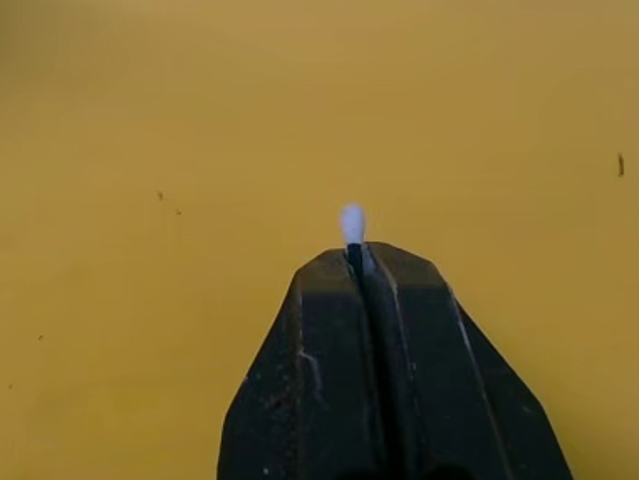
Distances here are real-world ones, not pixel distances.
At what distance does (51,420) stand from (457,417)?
6.9 cm

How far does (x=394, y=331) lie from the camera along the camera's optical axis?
2.83 inches

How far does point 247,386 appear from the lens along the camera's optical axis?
2.71 inches

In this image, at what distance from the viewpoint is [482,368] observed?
0.229 ft

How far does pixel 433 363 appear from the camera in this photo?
0.068m

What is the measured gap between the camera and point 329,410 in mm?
64

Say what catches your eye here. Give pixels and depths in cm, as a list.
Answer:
- match (351, 222): 10.9 cm

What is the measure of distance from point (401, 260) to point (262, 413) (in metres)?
0.028

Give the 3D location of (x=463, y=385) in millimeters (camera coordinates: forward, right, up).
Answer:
(66, 14, -14)

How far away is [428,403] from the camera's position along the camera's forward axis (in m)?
0.064

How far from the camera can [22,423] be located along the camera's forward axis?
104 mm

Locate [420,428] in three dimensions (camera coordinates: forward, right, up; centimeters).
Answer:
(6.2, 0.9, -1.7)

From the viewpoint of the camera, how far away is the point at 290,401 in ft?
0.218
